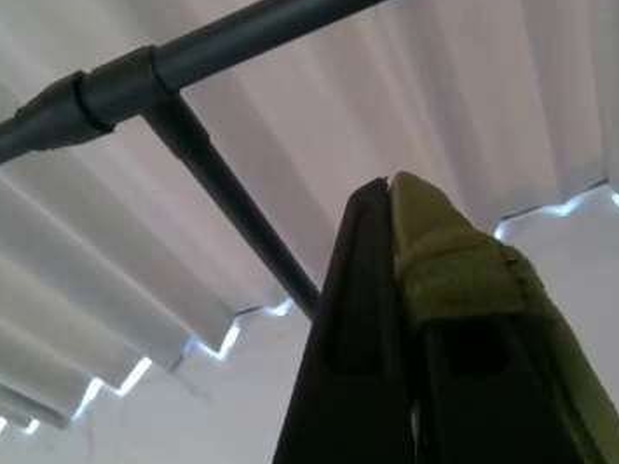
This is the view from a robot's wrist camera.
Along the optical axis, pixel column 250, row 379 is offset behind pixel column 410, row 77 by 44.0 cm.
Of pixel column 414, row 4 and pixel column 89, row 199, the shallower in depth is pixel column 414, row 4.
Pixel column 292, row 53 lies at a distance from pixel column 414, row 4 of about 24.2 cm.
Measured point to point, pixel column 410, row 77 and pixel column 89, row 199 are 75.4 cm apart.
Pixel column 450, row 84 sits 115.0 cm from the camera.
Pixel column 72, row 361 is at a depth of 161.5 cm.
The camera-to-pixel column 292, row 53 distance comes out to 106.1 cm.
